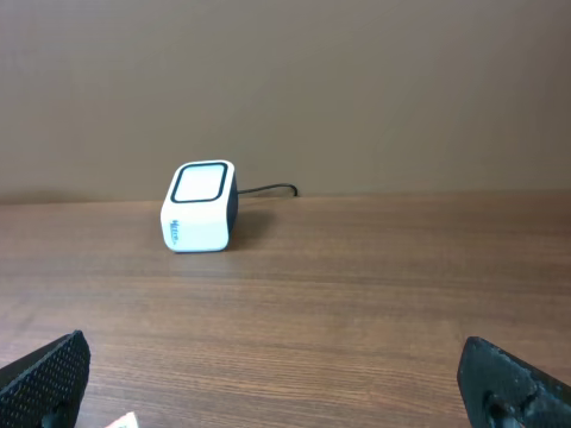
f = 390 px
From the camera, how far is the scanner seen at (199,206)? around 19.5 inches
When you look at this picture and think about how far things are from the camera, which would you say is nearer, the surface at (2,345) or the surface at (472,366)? the surface at (472,366)
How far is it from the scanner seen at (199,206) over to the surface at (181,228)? around 1.5 inches
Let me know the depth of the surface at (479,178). around 22.9 inches
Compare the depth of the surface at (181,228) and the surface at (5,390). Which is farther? the surface at (181,228)
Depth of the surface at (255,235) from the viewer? around 21.3 inches
